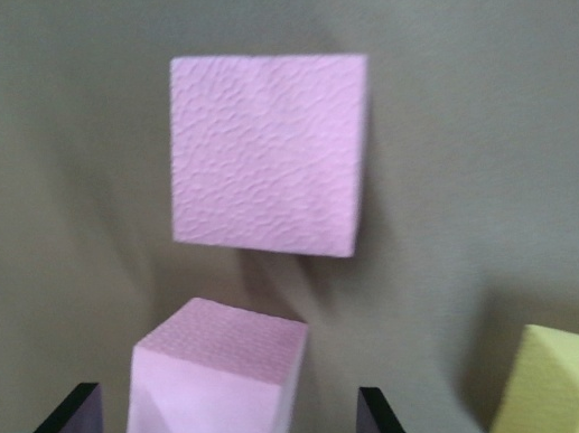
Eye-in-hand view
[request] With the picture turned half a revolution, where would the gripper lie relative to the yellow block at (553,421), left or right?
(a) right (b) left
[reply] (a)
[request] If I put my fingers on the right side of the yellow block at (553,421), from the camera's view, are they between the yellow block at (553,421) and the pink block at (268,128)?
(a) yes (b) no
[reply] (b)
